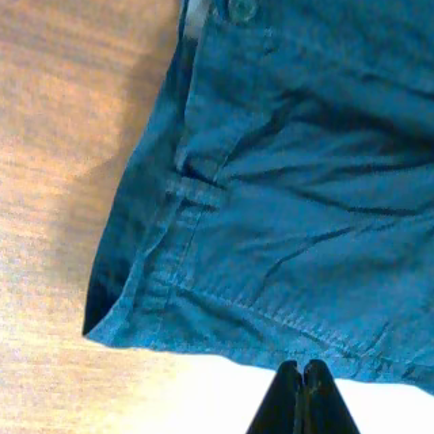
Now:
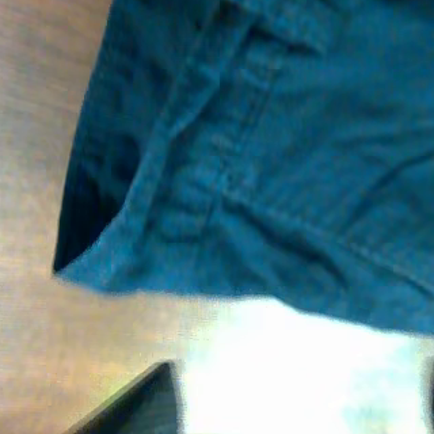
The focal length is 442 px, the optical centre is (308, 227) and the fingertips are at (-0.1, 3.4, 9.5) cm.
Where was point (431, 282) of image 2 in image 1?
[318, 333]
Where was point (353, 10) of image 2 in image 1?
[233, 187]
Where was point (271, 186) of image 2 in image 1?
[203, 279]
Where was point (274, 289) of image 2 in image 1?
[214, 344]
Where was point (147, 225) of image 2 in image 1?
[134, 304]
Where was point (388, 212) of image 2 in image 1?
[277, 289]
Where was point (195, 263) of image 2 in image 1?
[162, 326]
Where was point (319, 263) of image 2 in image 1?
[242, 327]
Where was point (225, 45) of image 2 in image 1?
[170, 211]
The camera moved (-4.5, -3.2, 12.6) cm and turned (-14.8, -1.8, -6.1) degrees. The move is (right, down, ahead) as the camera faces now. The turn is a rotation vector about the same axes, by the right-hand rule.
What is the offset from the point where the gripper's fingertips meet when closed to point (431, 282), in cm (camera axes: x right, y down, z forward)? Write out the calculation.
Same point in image 1: (318, 333)
Lens distortion: small
Corrected for the turn = (318, 333) rotated by (14.8, 1.8, 6.1) degrees = (326, 218)
Parallax in x = 326 − 431 = -105 px
Pixels from centre = 326 − 308 = 18 px
Depth = (focal length × move right − pixels from centre × move ahead) / parallax = (442 × (-4.5) − 18 × 12.6) / (-105) = (-1989 − 226.8) / (-105) = -2215.8 / (-105) = 21.1 cm
Right of the camera = (x − centre x) × depth / focal length = (431 − 308) × 21.1 / 442 = 5.9 cm
Down from the camera = (y − centre y) × depth / focal length = (282 − 227) × 21.1 / 442 = 2.6 cm
From the fingertips = (right, down, depth) − fingertips = (5.9, 2.6, 21.1) − (-0.1, 3.4, 9.5) = (6.0, -0.8, 11.6) cm
Between the fingers? no
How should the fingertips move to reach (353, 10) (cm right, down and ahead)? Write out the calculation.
Same point in image 1: (233, 187)
Lens distortion: small
Corrected for the turn = (233, 187) rotated by (14.8, 1.8, 6.1) degrees = (254, 59)
Parallax in x = 254 − 353 = -99 px
Pixels from centre = 254 − 308 = -54 px
Depth = (focal length × move right − pixels from centre × move ahead) / parallax = (442 × (-4.5) − (-54) × 12.6) / (-99) = (-1989 − (-680.4)) / (-99) = -1308.6 / (-99) = 13.2 cm
Right of the camera = (x − centre x) × depth / focal length = (353 − 308) × 13.2 / 442 = 1.3 cm
Down from the camera = (y − centre y) × depth / focal length = (10 − 227) × 13.2 / 442 = -6.5 cm
From the fingertips = (right, down, depth) − fingertips = (1.3, -6.5, 13.2) − (-0.1, 3.4, 9.5) = (1.4, -9.9, 3.7) cm
Between the fingers? no
